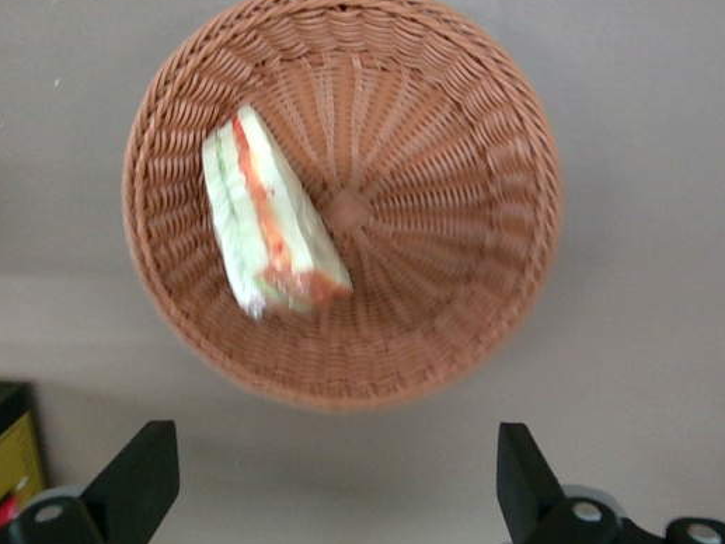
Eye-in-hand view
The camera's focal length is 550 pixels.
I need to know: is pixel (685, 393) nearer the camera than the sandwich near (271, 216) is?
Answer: No
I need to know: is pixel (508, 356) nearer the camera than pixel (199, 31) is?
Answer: No
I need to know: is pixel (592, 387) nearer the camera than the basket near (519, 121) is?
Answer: No
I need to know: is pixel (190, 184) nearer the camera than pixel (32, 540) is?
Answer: No
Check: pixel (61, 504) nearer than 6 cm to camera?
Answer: No
